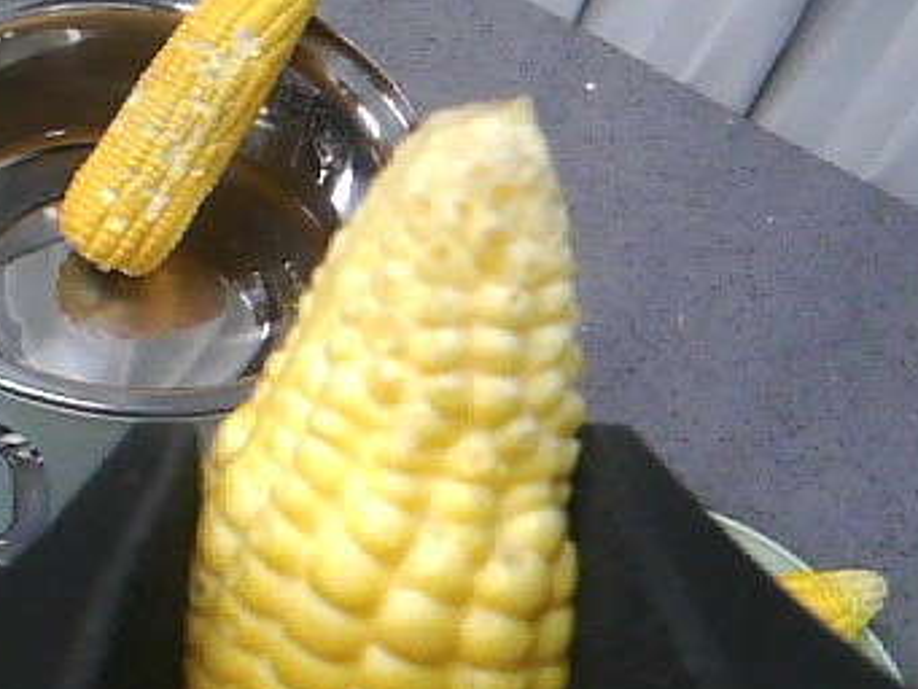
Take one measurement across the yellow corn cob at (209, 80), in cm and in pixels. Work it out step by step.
Physical span ≈ 4.7 cm
Opposite edges: (161, 49), (256, 111)
Span in pixels = √((256 - 161)² + (111 - 49)²) = 113 px
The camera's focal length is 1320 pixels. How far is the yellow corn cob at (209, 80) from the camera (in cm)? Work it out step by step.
Distance from the camera = focal length · physical span / span in pixels = 1320 · 4.7 / 113 = 54.9 cm
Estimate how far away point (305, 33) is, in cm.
56.8
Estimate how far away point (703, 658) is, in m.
0.079
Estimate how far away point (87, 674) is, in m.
0.077
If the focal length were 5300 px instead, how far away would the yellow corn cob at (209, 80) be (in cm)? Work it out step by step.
Distance from the camera = focal length · physical span / span in pixels = 5300 · 4.7 / 113 = 220.4 cm
